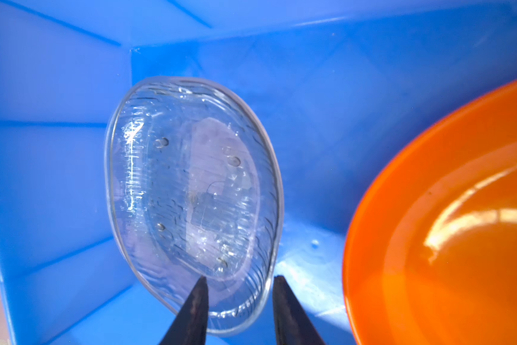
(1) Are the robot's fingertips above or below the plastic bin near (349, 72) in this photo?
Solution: below
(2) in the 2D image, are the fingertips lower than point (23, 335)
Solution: no
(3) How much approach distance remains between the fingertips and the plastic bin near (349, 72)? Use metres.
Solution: around 0.042 metres
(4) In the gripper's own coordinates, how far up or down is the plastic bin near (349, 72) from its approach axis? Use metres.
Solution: 0.084 metres up
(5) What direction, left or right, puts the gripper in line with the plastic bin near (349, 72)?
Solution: right
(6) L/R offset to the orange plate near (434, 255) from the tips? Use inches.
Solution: 3.2 inches right
